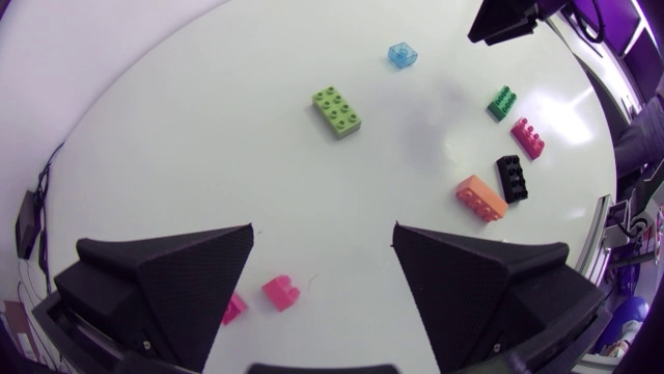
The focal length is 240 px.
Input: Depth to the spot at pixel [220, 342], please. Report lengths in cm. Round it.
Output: Around 21 centimetres.
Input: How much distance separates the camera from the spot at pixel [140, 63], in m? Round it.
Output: I'd estimate 0.37 metres.
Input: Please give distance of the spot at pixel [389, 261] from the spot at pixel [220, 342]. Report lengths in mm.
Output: It comes to 223 millimetres.
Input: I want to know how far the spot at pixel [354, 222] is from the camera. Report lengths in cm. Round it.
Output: About 25 centimetres from the camera.
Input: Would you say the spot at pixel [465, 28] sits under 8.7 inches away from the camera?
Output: no
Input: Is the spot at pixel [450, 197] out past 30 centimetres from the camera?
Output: no
